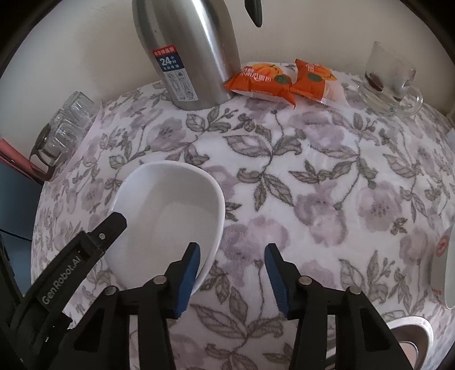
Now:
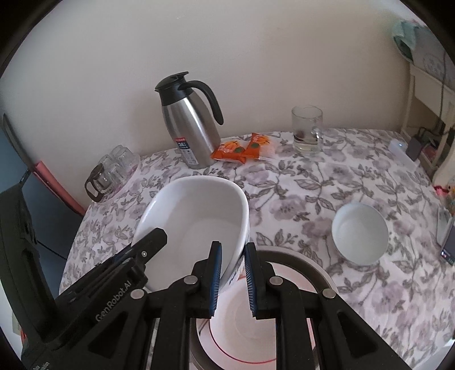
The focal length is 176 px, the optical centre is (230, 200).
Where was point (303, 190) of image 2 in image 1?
[396, 176]
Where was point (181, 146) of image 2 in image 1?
[166, 65]
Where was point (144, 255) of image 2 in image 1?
moved
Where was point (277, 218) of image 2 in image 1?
[370, 227]
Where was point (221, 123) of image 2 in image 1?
[258, 24]
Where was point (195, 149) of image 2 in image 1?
[193, 73]
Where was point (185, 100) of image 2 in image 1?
out of view
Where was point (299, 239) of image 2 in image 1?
[396, 267]
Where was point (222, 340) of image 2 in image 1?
out of view
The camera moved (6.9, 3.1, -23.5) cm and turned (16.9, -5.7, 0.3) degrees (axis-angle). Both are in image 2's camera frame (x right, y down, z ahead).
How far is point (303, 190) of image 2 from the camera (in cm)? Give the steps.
In image 1: (396, 176)
Lens distortion: too large to triangulate
Depth by eye ≈ 36.6 cm
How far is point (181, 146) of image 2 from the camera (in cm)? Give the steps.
In image 1: (166, 65)
Lens distortion: too large to triangulate
Depth by eye ≈ 45.1 cm
